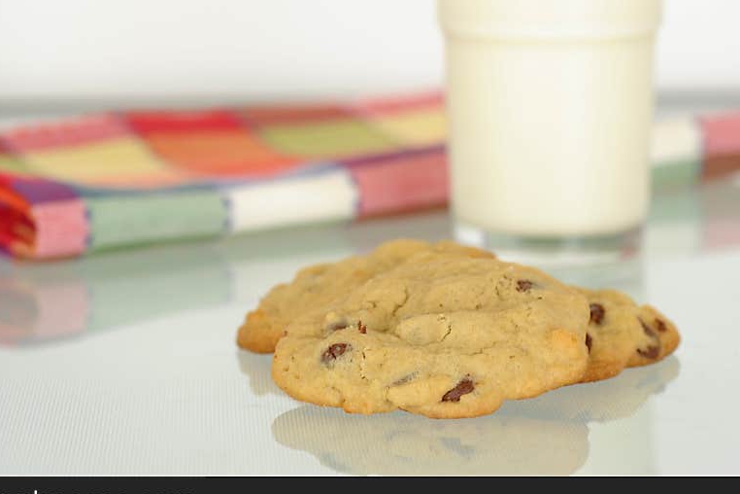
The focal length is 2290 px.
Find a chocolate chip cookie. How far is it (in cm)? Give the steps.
Position in the image: (438, 340)
Edge pixels: (272, 364), (587, 320)
Span in pixels = √((587 - 272)² + (364 - 320)²) = 318 px
Actual span ≈ 8.5 cm
Depth = focal length · actual span / span in pixels = 2290 · 8.5 / 318 = 61.2 cm
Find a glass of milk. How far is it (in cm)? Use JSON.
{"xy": [549, 20], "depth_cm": 73.3}
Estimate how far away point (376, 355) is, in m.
0.61
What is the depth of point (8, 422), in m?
0.61
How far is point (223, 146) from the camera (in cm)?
89.9
